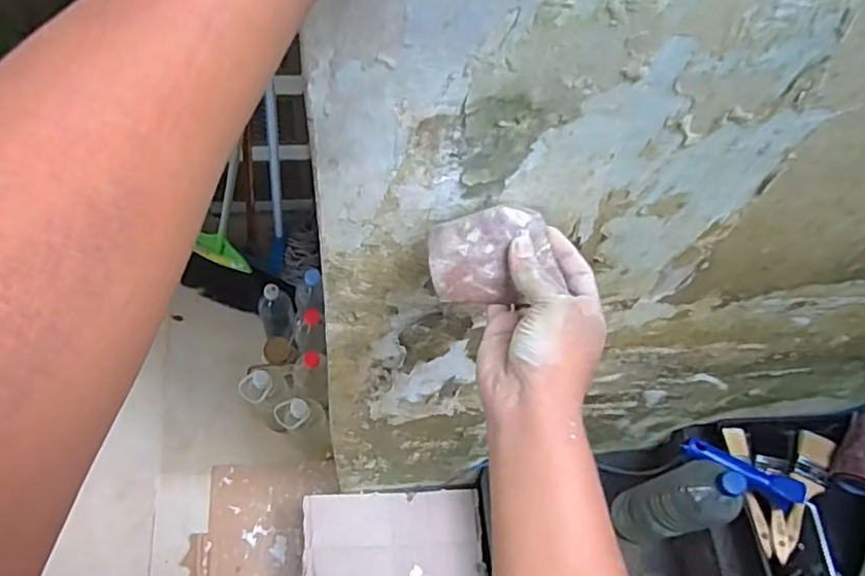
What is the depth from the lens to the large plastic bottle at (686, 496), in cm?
92.1
